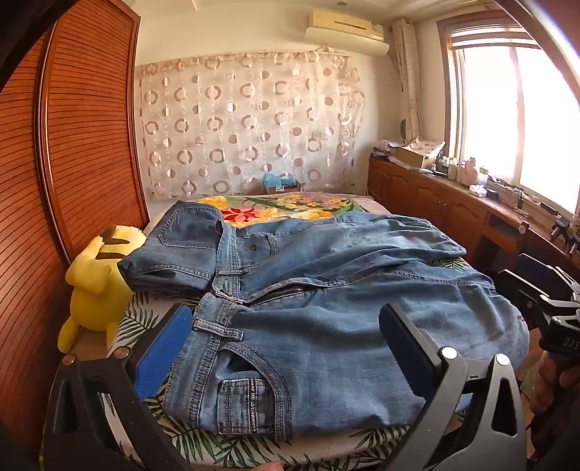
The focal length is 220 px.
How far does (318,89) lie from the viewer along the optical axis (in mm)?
1655

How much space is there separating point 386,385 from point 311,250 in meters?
0.231

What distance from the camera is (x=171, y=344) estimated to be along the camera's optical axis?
8.3cm

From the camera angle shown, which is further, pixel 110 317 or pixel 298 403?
pixel 110 317

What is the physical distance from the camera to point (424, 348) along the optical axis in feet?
0.213

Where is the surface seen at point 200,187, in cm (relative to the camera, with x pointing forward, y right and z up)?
(190.4, -76.6, 52.3)

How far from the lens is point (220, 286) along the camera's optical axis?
27.3 cm

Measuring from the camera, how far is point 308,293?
0.271 meters

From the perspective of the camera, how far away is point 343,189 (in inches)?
84.01

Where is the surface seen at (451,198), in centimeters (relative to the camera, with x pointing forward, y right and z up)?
(117.5, 111.3, 30.8)

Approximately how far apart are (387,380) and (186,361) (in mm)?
188

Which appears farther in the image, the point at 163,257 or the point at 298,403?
the point at 163,257

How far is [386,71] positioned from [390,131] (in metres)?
0.676

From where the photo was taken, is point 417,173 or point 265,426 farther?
point 417,173

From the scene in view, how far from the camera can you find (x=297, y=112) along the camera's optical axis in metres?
1.744

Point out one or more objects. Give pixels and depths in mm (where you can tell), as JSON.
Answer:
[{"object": "yellow plush toy", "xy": [98, 283], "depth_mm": 373}, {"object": "louvred wardrobe", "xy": [73, 145]}, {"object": "wooden cabinet", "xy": [435, 203], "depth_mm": 1329}, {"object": "floral bedspread", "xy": [290, 208], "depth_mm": 1249}]

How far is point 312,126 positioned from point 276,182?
0.619m

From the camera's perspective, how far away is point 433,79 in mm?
1254
